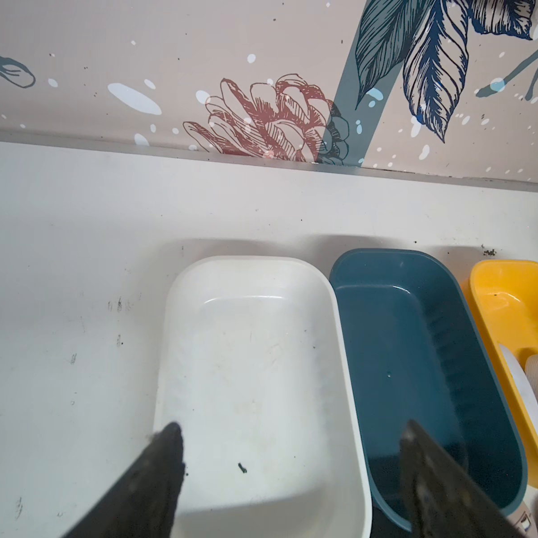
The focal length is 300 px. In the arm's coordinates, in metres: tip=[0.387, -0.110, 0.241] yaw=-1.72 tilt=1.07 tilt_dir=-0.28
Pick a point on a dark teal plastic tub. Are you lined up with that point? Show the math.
Dark teal plastic tub: at (422, 374)
Where the gripper would land if lowered vertically: (232, 461)
Gap right in the picture ≈ 0.215 m
Gap up in the picture ≈ 0.084 m
Picture right, in the arm's axes = (cos(yaw), sin(yaw)) = (cos(-1.72), sin(-1.72)) = (-0.149, -0.989)
Picture up, in the arm's axes = (-sin(yaw), cos(yaw)) = (0.989, -0.149)
Move = gap right * picture right + gap up * picture up = 0.215 * (-0.149, -0.989) + 0.084 * (0.989, -0.149) = (0.051, -0.225) m
Goal = tip + move = (0.387, -0.110) + (0.051, -0.225) = (0.438, -0.335) m
Distance to move = sqrt(0.051^2 + (-0.225)^2) = 0.231 m
Lined up (within 0.02 m)? 0.231 >= 0.02, so no
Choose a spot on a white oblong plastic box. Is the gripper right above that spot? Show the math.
White oblong plastic box: at (254, 387)
Where the gripper would land if lowered vertically: (232, 461)
Gap right in the picture ≈ 0.016 m
Gap up in the picture ≈ 0.061 m
Picture right, in the arm's axes = (cos(yaw), sin(yaw)) = (cos(-1.72), sin(-1.72)) = (-0.149, -0.989)
Picture up, in the arm's axes = (-sin(yaw), cos(yaw)) = (0.989, -0.149)
Move = gap right * picture right + gap up * picture up = 0.016 * (-0.149, -0.989) + 0.061 * (0.989, -0.149) = (0.058, -0.025) m
Goal = tip + move = (0.387, -0.110) + (0.058, -0.025) = (0.445, -0.135) m
Distance to move = sqrt(0.058^2 + (-0.025)^2) = 0.063 m
Lined up (within 0.02 m)? 0.063 >= 0.02, so no
